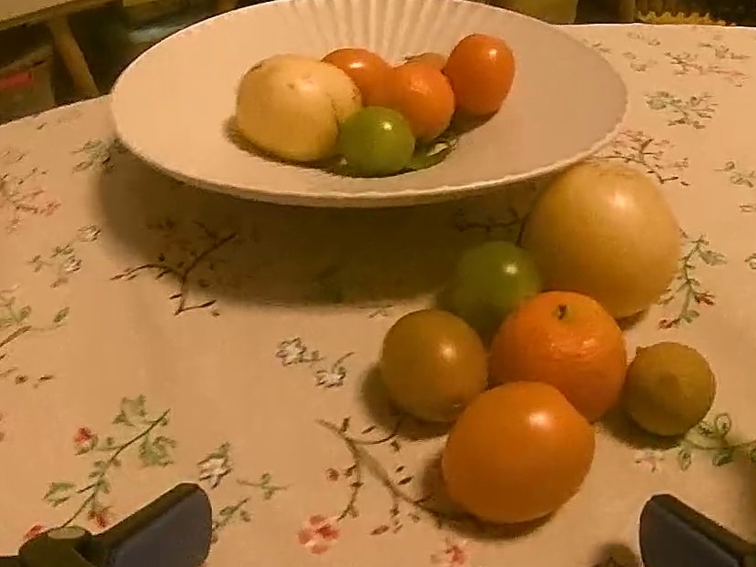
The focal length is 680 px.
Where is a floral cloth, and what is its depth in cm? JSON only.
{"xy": [2, 335], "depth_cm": 19.3}
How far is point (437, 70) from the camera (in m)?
0.282
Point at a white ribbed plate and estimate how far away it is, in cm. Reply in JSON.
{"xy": [174, 96], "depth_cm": 25.7}
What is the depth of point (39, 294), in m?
0.208
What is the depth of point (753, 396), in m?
0.191
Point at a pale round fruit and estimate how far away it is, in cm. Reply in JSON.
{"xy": [599, 236], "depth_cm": 19.5}
